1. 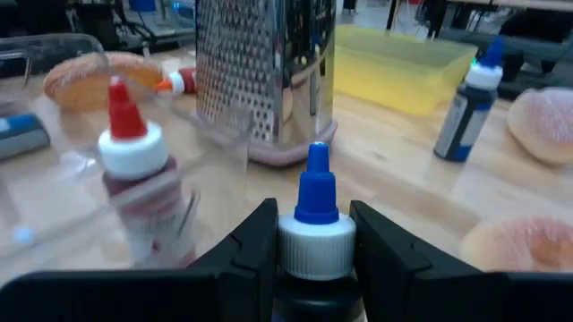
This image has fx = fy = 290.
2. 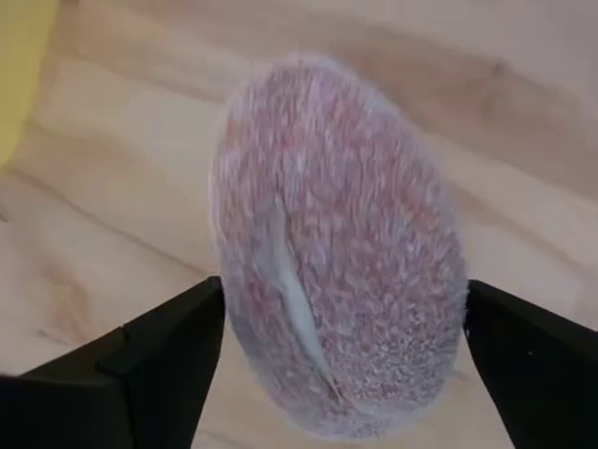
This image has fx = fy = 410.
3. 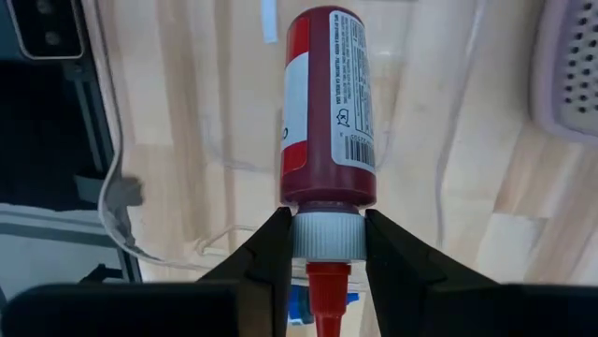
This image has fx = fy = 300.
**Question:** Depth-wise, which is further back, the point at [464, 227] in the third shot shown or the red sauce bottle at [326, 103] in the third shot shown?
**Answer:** The point at [464, 227] in the third shot shown is further away.

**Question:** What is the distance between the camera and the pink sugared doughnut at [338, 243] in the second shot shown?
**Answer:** 9.8 centimetres.

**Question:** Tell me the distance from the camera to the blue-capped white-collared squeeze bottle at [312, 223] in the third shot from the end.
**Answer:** It's about 8.9 centimetres away.

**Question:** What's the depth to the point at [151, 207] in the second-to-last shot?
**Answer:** Looks like 15.1 centimetres.

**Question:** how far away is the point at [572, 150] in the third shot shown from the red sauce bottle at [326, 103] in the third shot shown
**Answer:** About 21.7 centimetres, straight-line.

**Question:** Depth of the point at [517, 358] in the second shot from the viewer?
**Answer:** Roughly 8.1 centimetres.

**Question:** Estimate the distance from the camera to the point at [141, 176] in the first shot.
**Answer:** It's about 13.6 centimetres away.

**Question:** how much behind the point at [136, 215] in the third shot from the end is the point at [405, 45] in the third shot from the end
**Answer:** 39.3 centimetres more distance.

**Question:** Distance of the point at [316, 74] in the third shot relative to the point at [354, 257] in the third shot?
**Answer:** Roughly 6.3 centimetres.

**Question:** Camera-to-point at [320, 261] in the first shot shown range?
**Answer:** Somewhere near 8.3 centimetres.

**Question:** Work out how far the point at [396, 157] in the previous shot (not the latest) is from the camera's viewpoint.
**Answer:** Roughly 10.0 centimetres.

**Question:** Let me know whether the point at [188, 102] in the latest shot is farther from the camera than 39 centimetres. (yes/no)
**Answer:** no

